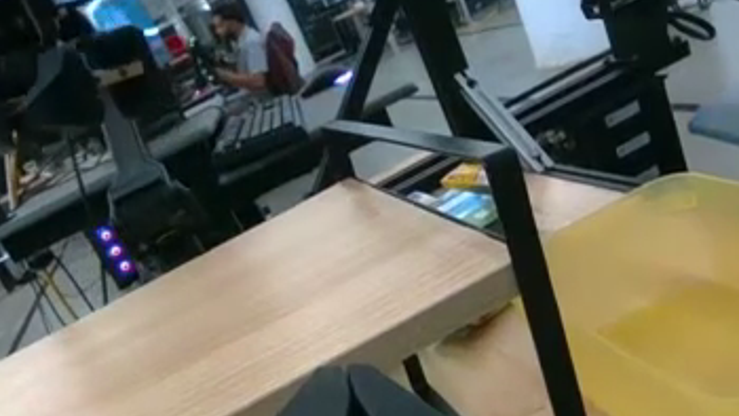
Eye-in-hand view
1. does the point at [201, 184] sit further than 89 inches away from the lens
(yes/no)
no
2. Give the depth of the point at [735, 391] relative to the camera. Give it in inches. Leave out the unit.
13.3
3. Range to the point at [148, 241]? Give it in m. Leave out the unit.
0.707
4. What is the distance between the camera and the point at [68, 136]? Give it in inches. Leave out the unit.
19.1
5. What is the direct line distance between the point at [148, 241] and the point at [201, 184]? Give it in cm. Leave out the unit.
37.0
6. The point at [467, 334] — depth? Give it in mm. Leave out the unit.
475
